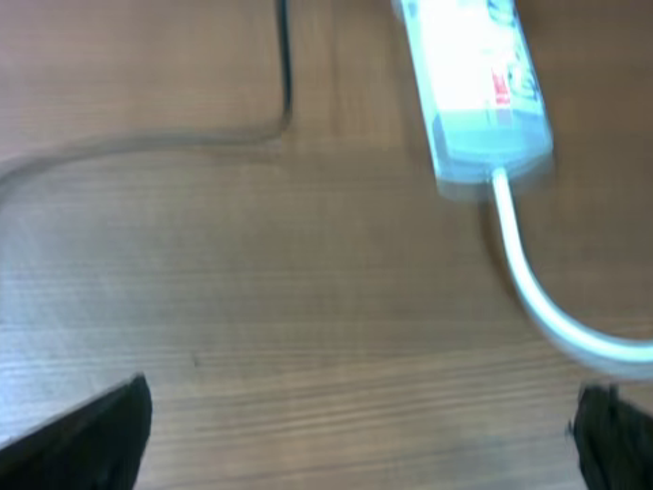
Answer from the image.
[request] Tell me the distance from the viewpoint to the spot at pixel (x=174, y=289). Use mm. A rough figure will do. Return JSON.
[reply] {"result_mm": 215}
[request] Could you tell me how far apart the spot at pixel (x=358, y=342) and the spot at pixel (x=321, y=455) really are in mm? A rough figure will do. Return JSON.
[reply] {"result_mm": 51}
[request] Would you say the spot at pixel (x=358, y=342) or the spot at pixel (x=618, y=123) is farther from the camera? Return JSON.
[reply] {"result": "spot at pixel (x=618, y=123)"}
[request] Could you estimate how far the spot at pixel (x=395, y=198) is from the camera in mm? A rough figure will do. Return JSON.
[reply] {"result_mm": 234}
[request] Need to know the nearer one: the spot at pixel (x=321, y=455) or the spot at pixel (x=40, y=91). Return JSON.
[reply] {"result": "spot at pixel (x=321, y=455)"}
